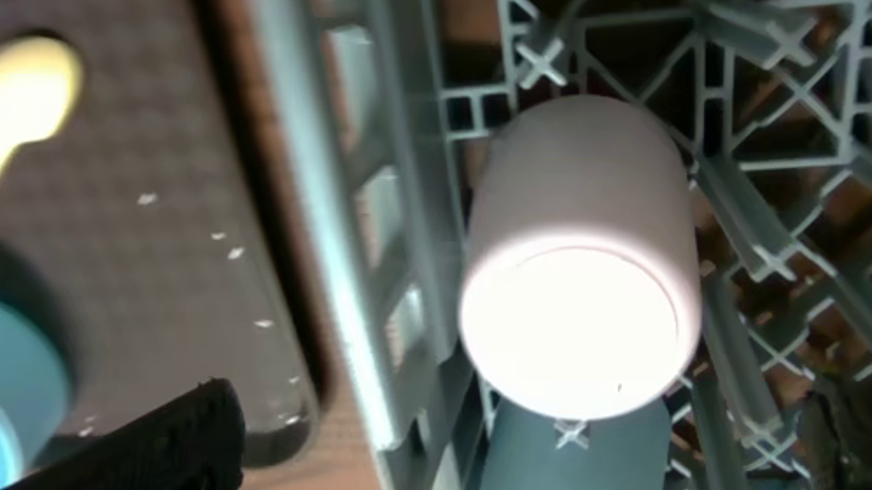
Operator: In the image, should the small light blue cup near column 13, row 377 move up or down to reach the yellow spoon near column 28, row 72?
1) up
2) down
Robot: 1
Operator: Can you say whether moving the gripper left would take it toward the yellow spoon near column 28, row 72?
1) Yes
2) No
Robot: 1
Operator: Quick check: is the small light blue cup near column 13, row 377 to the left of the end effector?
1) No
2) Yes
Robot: 2
